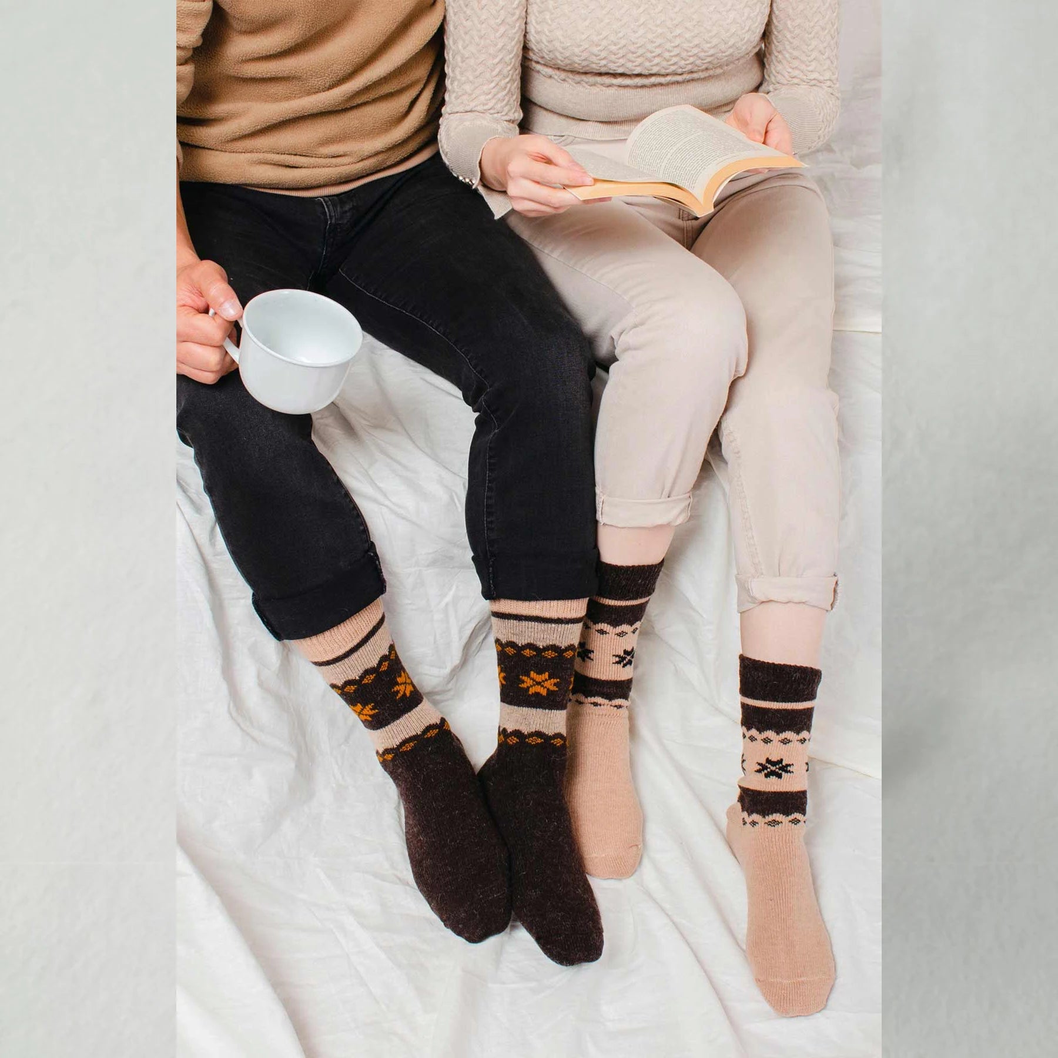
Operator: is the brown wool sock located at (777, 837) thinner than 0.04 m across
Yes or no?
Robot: No.
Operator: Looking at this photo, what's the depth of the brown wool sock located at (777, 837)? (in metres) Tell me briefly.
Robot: The brown wool sock located at (777, 837) has a depth from the camera of 1.42 m.
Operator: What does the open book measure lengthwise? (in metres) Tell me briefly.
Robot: Lengthwise, the open book comes in at around 0.23 m.
